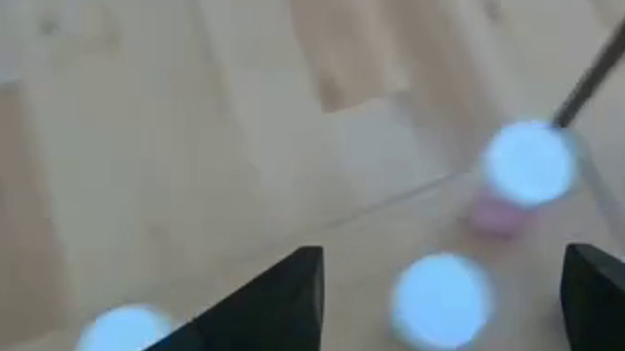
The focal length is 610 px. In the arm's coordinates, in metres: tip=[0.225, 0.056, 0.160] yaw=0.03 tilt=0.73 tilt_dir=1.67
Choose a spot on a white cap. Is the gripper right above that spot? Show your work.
White cap: at (442, 293)
Spot straight below the gripper: (442, 319)
Error right in the image ≈ 0.000 m
Error up in the image ≈ 0.007 m
Image right, in the arm's axes = (cos(yaw), sin(yaw)) = (cos(0.03), sin(0.03)) = (1.000, 0.030)
Image up, in the arm's axes = (-sin(yaw), cos(yaw)) = (-0.030, 1.000)
Move = error right × image right + error up × image up = 0.000 × (1.000, 0.030) + 0.007 × (-0.030, 1.000) = (0.000, 0.007) m
New position = tip + move = (0.225, 0.056) + (0.000, 0.007) = (0.225, 0.063) m
Distance to move = √(0.000² + 0.007²) = 0.007 m
Lined up (within 0.02 m)? 0.007 < 0.02, so yes
